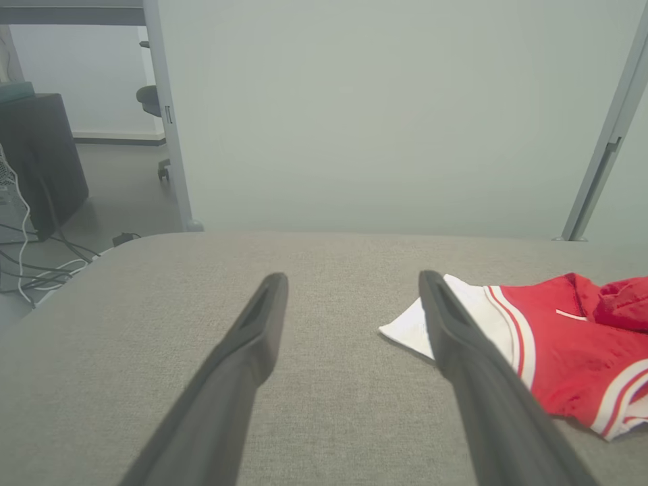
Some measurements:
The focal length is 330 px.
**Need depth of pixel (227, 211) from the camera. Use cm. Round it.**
86

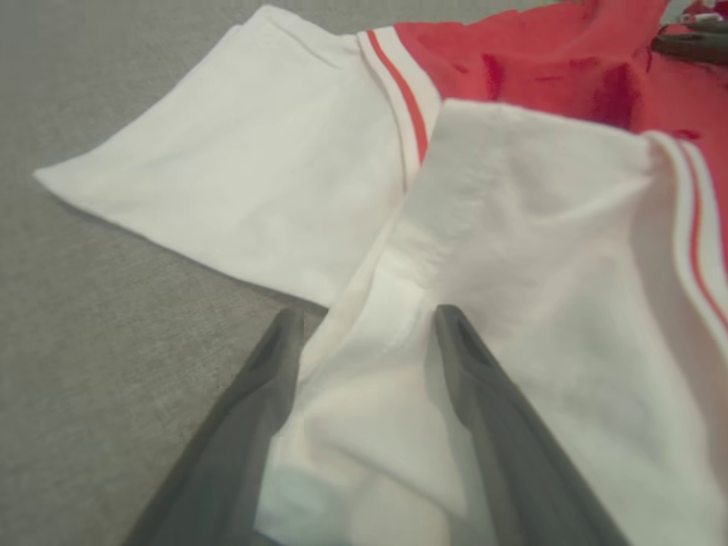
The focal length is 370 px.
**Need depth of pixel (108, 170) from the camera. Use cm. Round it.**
12

